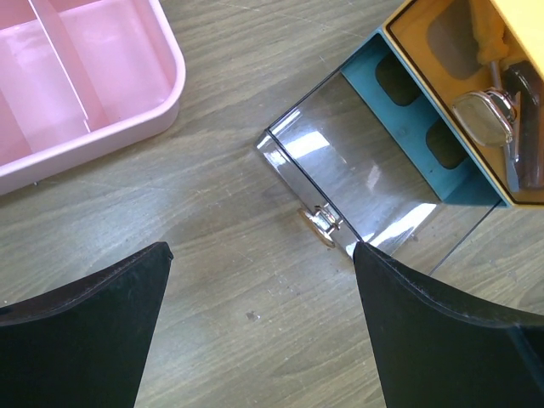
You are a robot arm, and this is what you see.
1. Given the pink tray at (93, 68), is the yellow lid at (522, 14) left or right of it in the image?
Right.
2. Does moving the pink tray at (93, 68) to where the yellow lid at (522, 14) is mean moving it farther from the camera or closer to the camera?
Closer.
